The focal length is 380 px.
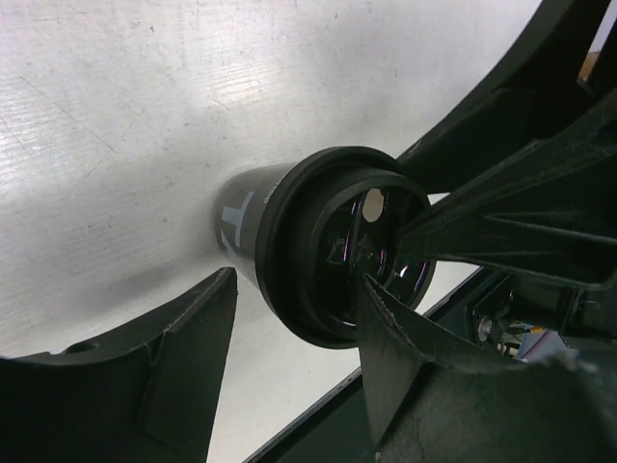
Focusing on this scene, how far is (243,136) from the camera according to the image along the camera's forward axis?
0.232m

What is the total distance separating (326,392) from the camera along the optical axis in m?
0.300

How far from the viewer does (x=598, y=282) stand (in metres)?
0.139

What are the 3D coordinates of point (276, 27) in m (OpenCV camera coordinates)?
(-0.019, -0.132, 0.238)

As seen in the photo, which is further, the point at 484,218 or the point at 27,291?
the point at 27,291

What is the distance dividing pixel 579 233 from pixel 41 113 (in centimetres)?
22.5

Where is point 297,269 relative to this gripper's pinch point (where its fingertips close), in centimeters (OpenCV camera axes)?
(0.2, -0.5, -1.5)

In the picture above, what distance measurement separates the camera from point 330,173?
149 millimetres

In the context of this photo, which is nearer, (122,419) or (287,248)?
(122,419)

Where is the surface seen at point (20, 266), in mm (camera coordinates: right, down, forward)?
(-130, 14, 170)

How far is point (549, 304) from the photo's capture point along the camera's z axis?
435 millimetres

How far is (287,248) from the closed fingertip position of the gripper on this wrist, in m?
0.016

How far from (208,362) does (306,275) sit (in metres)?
0.042

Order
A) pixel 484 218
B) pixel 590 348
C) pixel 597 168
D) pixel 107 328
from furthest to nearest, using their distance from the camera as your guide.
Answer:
pixel 590 348
pixel 107 328
pixel 484 218
pixel 597 168

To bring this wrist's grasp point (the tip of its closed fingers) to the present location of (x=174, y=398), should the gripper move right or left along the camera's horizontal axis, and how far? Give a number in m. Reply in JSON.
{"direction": "left", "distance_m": 0.025}

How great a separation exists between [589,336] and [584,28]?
1.318 ft

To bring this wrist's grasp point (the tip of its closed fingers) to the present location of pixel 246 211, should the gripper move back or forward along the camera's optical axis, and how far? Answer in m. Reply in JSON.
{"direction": "forward", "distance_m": 0.024}

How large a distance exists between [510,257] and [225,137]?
0.164 m

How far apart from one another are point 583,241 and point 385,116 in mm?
202

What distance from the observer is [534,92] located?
155mm

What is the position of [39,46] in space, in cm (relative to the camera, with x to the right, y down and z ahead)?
(-11.8, -8.4, 16.6)

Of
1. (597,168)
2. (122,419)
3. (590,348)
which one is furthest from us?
(590,348)

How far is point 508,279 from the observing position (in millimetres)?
449

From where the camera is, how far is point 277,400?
0.886 ft

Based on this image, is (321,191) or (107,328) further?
(107,328)

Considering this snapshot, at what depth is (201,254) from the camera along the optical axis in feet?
0.733

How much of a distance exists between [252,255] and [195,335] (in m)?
0.059
